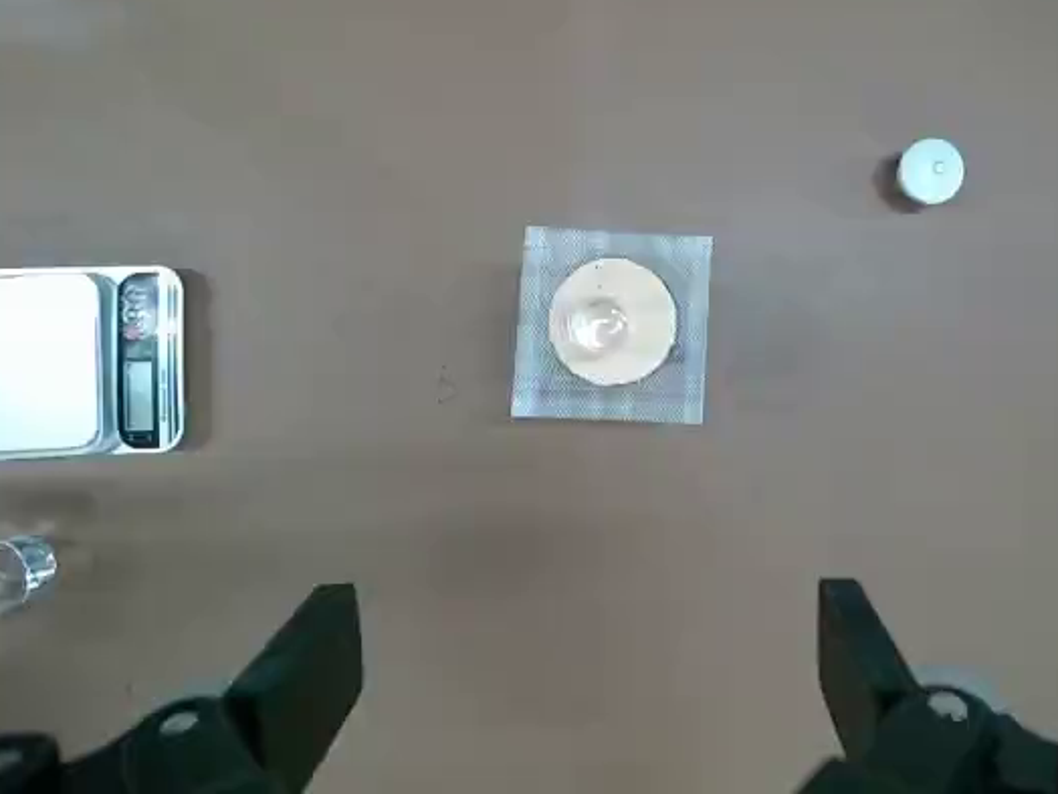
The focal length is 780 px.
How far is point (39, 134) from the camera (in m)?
0.640
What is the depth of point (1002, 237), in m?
0.649
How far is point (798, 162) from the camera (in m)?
0.649
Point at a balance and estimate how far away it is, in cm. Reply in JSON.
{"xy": [85, 340], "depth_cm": 60.3}
